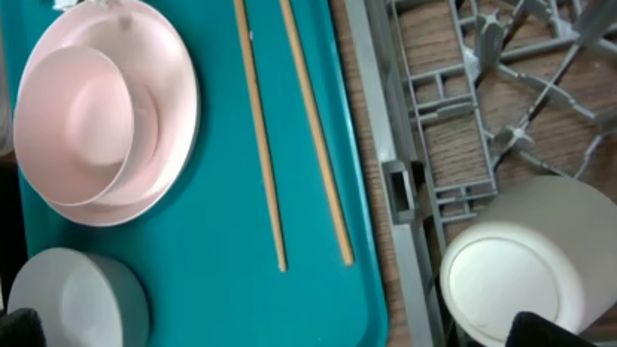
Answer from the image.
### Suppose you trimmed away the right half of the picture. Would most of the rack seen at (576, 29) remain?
No.

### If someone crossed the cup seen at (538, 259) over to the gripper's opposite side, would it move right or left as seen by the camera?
Left.

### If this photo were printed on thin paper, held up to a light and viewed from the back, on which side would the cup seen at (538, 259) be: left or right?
Left.

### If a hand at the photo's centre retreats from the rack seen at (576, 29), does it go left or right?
Left.

